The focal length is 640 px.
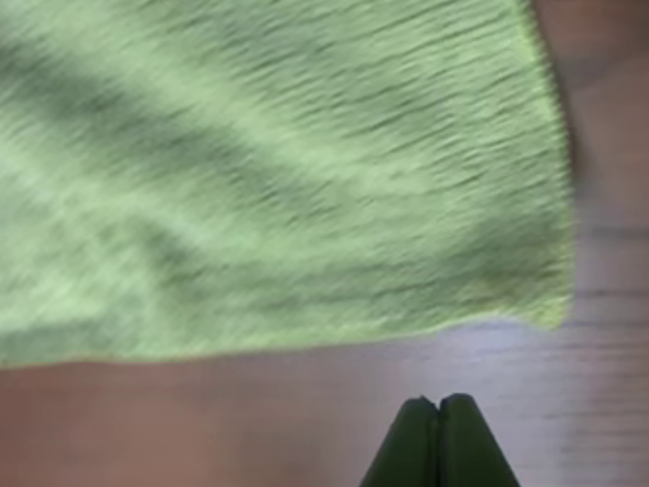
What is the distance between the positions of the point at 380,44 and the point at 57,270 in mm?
136

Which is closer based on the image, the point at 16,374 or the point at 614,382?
the point at 614,382

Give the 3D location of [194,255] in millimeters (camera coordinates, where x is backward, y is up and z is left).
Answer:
(-205, -3, 39)

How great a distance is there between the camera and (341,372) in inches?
8.57

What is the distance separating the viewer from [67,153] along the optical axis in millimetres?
200

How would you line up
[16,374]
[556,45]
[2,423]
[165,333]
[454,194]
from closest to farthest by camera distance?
[556,45], [454,194], [165,333], [16,374], [2,423]

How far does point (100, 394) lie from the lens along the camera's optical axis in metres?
0.261

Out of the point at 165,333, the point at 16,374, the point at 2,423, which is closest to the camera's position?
the point at 165,333

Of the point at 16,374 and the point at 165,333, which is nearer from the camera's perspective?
the point at 165,333

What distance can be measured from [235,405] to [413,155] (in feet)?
0.410

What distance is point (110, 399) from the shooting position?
26.0 centimetres

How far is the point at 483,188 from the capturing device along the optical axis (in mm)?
165

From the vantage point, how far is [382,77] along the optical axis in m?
0.158

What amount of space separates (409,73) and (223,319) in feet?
0.337

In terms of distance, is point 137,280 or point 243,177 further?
point 137,280

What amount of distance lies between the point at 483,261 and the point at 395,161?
0.037 meters

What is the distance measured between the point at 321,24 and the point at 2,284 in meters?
0.151

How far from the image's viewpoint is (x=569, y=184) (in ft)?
0.520

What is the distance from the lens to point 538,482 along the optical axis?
218mm

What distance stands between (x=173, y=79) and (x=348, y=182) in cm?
5.4

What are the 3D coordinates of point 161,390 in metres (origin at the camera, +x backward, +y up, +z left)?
(-0.249, -0.054, 0.058)

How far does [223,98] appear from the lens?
0.175 meters

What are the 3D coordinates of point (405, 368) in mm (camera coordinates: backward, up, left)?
(-208, -41, -27)
